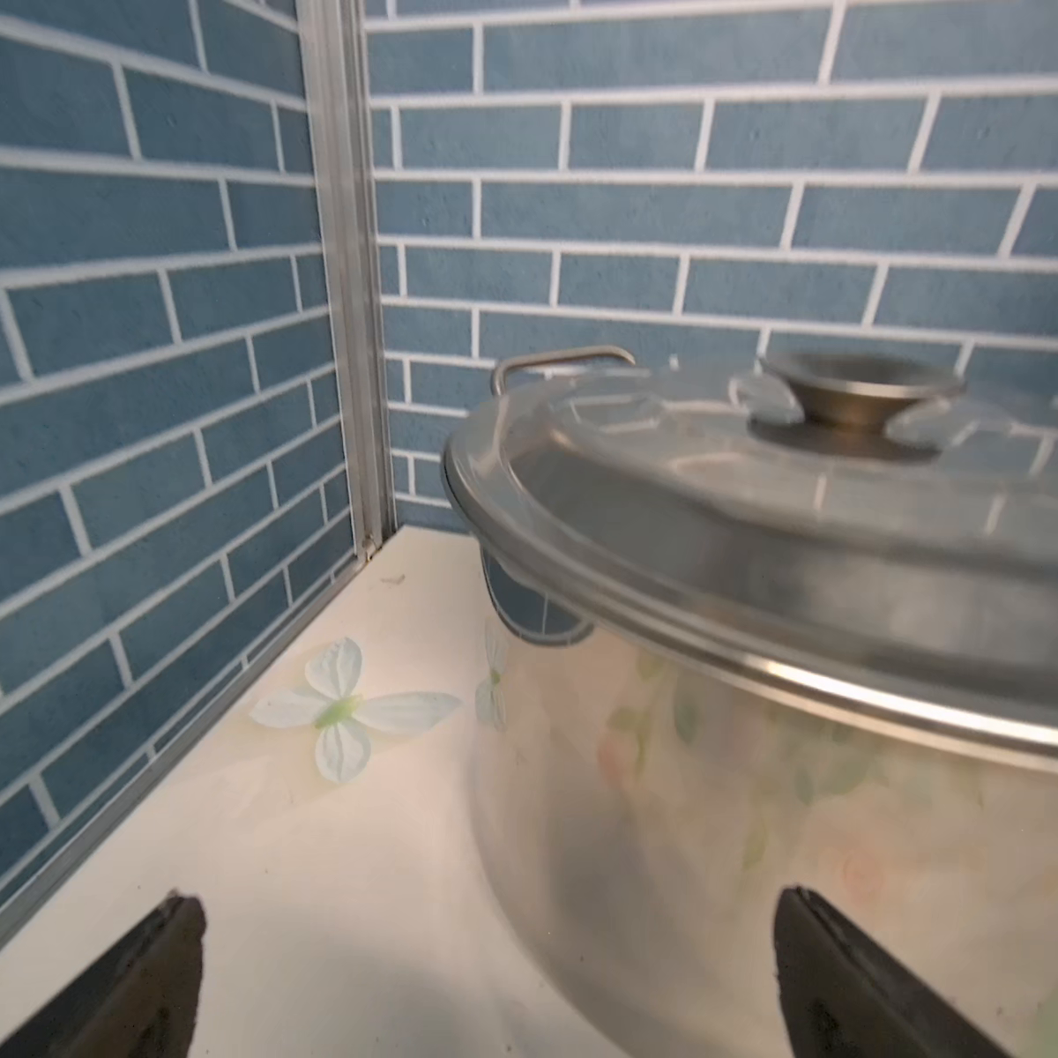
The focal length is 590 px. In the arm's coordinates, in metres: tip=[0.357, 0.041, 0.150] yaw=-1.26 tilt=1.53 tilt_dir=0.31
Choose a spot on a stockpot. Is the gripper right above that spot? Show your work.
Stockpot: at (957, 707)
Going straight down, the gripper lands: below the picture
Error right in the picture ≈ 0.078 m
Error up in the picture ≈ 0.018 m
Picture right, in the arm's axes = (cos(yaw), sin(yaw)) = (cos(-1.26), sin(-1.26)) = (0.306, -0.952)
Picture up, in the arm's axes = (-sin(yaw), cos(yaw)) = (0.952, 0.306)
Move = error right × picture right + error up × picture up = 0.078 × (0.306, -0.952) + 0.018 × (0.952, 0.306) = (0.041, -0.069) m
Target = tip + move = (0.357, 0.041) + (0.041, -0.069) = (0.398, -0.028) m
Length of the move = √(0.041² + (-0.069)²) = 0.080 m
Lined up (within 0.02 m)? 0.080 ≥ 0.02, so no
